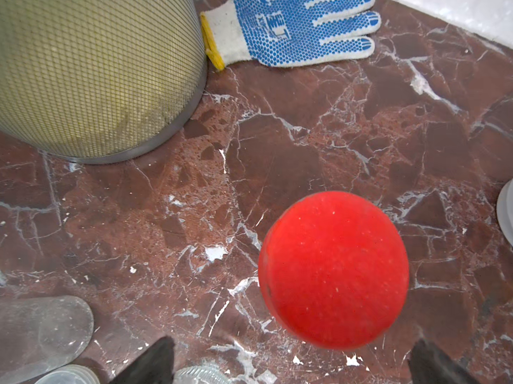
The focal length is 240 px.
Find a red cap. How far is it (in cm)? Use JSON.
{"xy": [335, 268], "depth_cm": 10.3}
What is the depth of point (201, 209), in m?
0.24
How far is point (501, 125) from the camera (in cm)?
27.5
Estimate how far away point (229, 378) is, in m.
0.21
